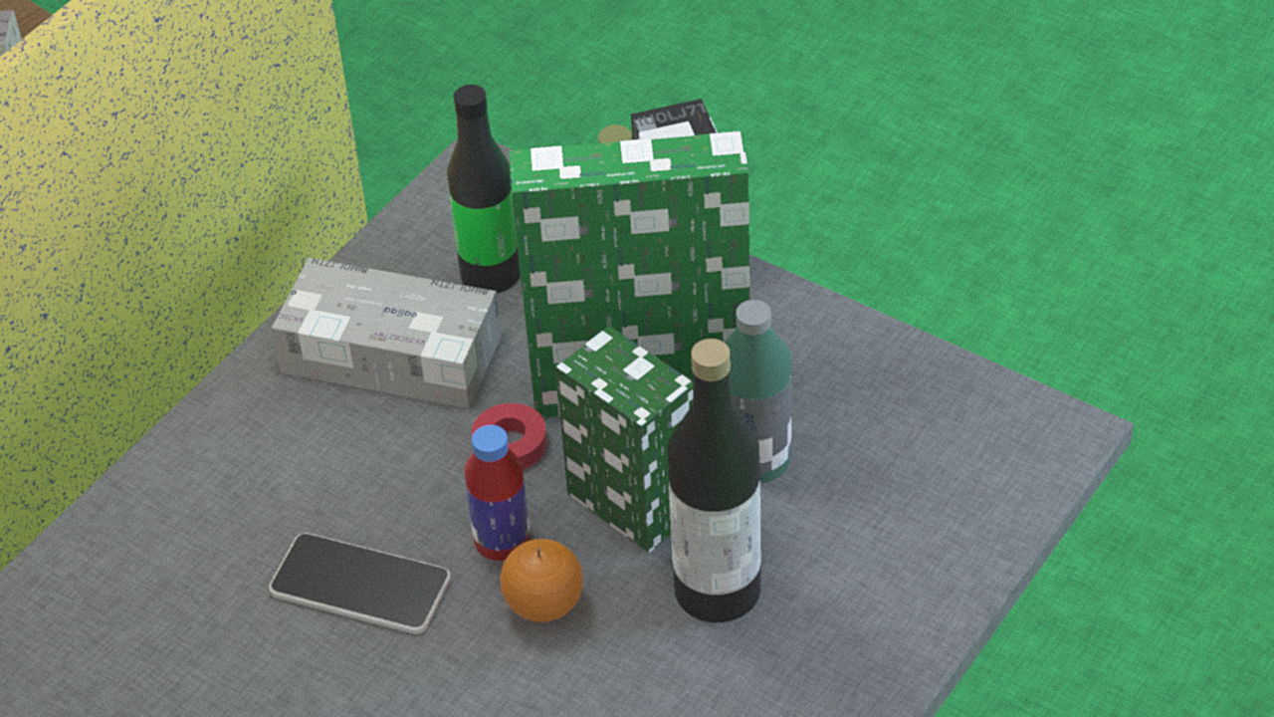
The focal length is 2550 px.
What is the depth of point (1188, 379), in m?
3.279
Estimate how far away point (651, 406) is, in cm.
215.6
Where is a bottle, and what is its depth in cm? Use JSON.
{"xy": [715, 497], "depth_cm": 208.8}
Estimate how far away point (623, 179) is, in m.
2.175
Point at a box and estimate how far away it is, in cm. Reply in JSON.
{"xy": [630, 247], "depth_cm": 222.9}
